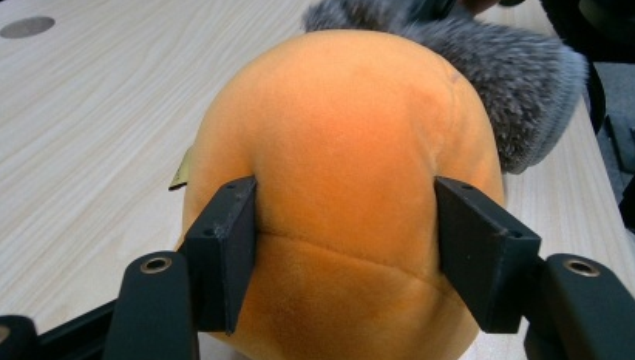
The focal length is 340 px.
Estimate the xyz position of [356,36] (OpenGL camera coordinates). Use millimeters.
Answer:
(11, 41, -96)

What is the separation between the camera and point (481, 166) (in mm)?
96

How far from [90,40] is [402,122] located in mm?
359

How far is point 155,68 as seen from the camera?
28.8cm

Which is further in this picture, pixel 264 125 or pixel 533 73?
pixel 533 73

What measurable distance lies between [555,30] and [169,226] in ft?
1.305

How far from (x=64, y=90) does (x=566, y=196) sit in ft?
1.213

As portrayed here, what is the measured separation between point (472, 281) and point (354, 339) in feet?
0.101

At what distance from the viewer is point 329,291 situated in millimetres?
82

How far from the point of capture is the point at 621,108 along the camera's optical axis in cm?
127.9

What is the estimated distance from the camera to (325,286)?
82 millimetres

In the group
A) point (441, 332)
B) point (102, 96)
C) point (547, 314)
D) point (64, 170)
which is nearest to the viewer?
point (547, 314)

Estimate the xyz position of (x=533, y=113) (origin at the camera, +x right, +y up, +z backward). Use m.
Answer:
(0.099, 0.031, -0.154)

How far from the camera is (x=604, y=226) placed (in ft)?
0.603

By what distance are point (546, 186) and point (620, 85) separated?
5.435 feet

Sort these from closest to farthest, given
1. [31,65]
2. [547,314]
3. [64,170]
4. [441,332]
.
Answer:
[547,314]
[441,332]
[64,170]
[31,65]

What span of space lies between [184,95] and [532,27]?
0.341 m

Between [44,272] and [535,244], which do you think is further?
[44,272]

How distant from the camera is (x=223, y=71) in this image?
28.3cm

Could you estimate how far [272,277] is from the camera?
86 mm

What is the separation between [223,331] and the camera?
0.227ft

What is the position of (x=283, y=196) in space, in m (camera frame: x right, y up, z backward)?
(-0.009, -0.004, -0.085)

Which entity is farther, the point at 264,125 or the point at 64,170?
the point at 64,170
